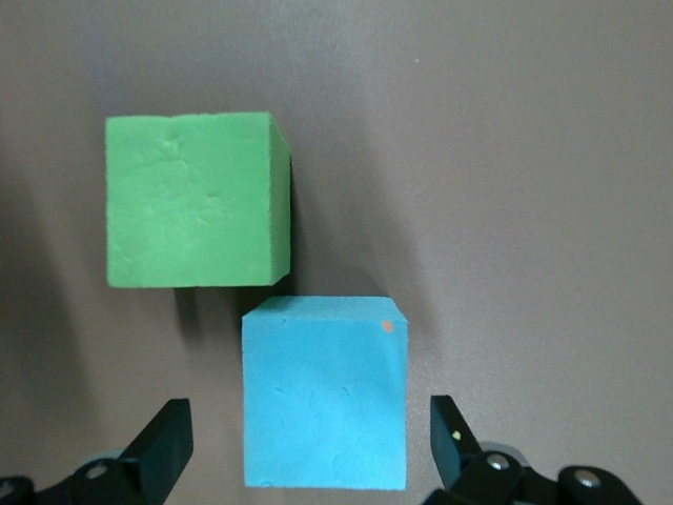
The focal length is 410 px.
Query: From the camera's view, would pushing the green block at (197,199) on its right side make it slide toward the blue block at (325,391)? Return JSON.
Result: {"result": "no"}
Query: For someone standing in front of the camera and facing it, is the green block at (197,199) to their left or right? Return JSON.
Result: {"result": "right"}
